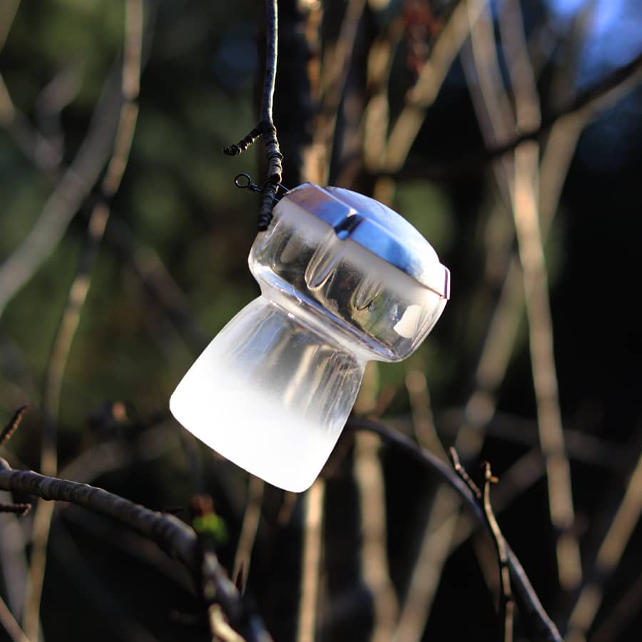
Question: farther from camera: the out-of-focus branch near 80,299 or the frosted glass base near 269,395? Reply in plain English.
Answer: The out-of-focus branch, I'd say.

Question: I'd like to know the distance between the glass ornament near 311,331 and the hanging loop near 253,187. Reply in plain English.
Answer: Estimated: 39 mm.

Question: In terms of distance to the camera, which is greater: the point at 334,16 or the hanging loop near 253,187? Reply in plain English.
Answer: The point at 334,16.

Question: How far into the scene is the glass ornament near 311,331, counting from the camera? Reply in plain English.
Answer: The depth is 268 mm.

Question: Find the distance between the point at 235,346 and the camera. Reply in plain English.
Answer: It's roughly 263 mm from the lens.

